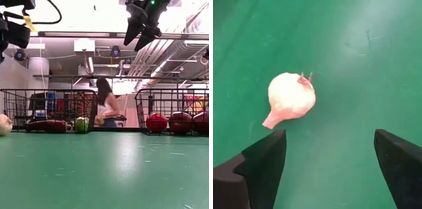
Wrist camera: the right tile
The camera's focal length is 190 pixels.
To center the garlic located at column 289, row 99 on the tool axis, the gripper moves 3.2 centimetres to the left and 0.7 centimetres up.
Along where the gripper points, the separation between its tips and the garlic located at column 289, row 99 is 5.4 centimetres.
